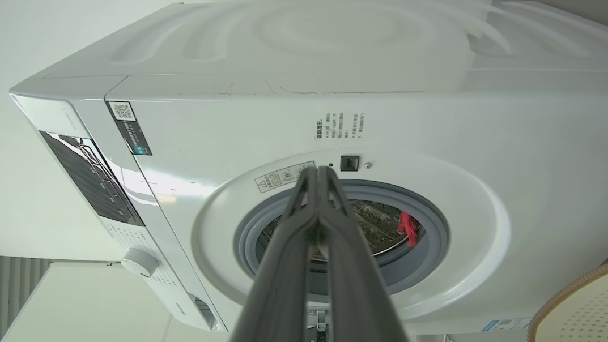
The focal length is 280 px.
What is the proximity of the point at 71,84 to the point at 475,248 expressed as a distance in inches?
22.96

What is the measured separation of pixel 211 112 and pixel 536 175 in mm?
370

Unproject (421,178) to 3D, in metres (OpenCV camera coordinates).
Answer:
(0.148, 0.009, 0.346)

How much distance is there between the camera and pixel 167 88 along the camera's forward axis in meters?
0.275

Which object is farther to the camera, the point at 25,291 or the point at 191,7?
the point at 25,291

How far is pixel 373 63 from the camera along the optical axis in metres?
0.309

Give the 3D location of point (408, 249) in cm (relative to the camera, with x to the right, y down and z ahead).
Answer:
(20.8, 15.5, 55.2)

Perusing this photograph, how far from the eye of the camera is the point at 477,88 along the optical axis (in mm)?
254

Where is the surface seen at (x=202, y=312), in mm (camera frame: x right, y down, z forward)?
(-214, 298, 605)

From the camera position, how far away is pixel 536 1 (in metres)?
0.603

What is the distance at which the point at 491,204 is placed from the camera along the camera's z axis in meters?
0.364

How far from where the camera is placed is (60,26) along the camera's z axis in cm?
75.1

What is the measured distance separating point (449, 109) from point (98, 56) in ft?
1.349

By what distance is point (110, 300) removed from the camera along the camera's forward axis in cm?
145.2

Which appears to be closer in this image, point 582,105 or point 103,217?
point 582,105

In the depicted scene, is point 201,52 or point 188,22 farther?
point 188,22

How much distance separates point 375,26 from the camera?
0.443 m

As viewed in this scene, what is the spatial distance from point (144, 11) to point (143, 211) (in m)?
0.622

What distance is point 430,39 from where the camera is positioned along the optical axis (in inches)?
14.87

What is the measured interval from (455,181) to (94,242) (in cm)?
164.2

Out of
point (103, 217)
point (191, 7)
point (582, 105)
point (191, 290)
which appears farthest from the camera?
point (191, 7)

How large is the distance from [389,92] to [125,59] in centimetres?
31.1

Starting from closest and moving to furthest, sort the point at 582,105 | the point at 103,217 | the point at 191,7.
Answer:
the point at 582,105, the point at 103,217, the point at 191,7
